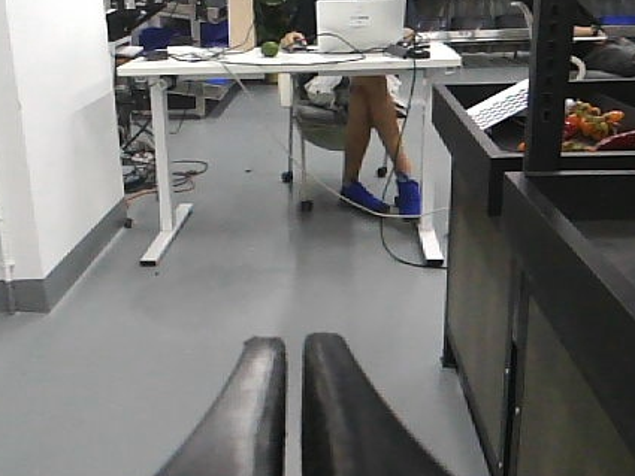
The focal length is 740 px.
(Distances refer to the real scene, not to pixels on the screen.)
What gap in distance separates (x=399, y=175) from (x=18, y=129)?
1551 mm

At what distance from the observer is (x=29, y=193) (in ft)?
7.462

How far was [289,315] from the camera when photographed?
2.344 meters

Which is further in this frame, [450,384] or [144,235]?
[144,235]

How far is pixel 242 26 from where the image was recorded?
115.71 inches

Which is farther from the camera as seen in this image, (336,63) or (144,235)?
(144,235)

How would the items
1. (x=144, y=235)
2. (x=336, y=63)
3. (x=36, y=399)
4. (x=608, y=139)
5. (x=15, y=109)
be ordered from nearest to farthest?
(x=608, y=139) < (x=36, y=399) < (x=15, y=109) < (x=336, y=63) < (x=144, y=235)

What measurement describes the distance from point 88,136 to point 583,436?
227.3 centimetres

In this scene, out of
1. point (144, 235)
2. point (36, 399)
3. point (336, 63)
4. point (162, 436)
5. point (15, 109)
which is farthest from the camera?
point (144, 235)

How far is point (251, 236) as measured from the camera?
9.975 ft

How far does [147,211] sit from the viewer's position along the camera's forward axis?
3.373 meters

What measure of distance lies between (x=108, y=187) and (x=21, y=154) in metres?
0.752

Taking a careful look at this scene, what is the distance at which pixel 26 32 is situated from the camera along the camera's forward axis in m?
2.215

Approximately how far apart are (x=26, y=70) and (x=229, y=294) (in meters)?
0.961

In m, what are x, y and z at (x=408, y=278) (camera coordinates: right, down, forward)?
(0.317, 0.141, 2.612)

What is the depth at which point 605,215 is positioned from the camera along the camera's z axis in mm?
1085

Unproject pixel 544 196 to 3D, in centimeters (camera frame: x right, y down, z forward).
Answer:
(33.2, -6.2, 110.1)

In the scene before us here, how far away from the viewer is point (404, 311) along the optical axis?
2.375 metres

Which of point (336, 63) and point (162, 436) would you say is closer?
point (162, 436)

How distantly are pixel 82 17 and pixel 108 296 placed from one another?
3.414ft

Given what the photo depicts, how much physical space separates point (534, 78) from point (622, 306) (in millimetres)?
497

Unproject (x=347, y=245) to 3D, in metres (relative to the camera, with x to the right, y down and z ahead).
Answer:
(0.115, 0.029, 2.913)

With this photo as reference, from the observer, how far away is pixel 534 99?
1.101m
